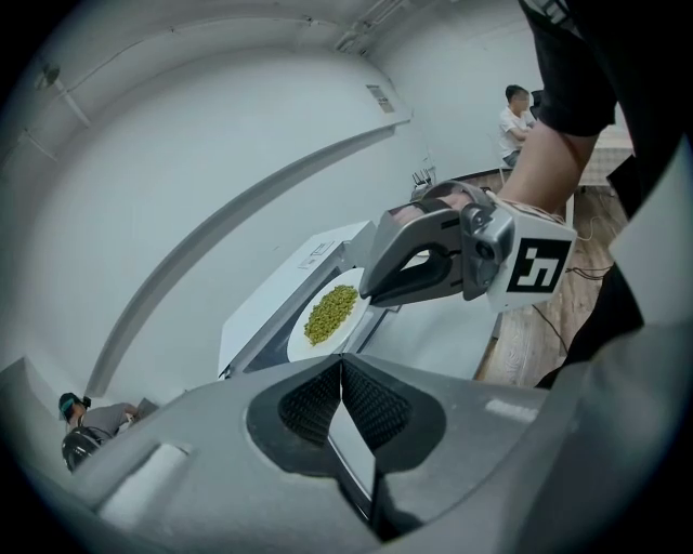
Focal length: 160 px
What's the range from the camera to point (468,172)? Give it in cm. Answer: Depth: 233.1cm.
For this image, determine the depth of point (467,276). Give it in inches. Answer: Looks like 5.4in.
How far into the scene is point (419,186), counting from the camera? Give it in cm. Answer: About 238.5cm.
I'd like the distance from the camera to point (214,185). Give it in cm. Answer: Roughly 92.1cm.
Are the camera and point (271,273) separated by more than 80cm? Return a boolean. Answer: True
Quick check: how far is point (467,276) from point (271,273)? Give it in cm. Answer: Around 142.6cm, point to point.
